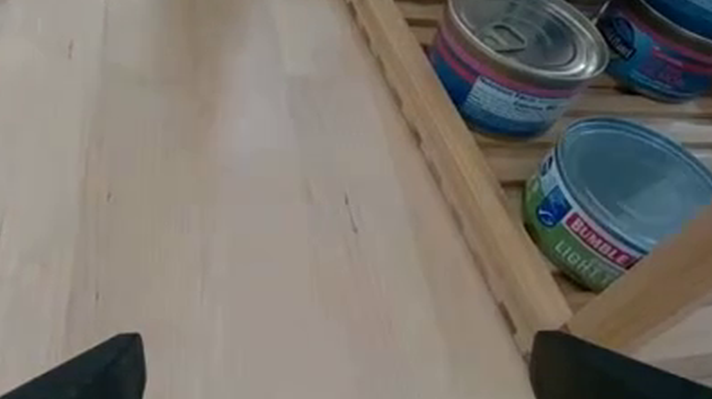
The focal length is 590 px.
I can touch the tin at pixel column 516, row 51 with my fingertips by moving 108 mm right, 56 mm up and 215 mm forward.
